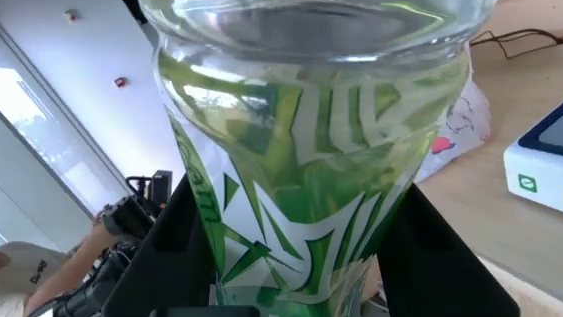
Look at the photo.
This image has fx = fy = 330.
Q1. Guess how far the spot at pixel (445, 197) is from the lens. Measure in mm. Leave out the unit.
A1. 426

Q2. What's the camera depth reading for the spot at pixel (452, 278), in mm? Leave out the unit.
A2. 74

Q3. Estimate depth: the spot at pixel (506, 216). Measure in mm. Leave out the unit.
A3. 355

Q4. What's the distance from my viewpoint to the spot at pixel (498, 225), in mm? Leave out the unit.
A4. 350

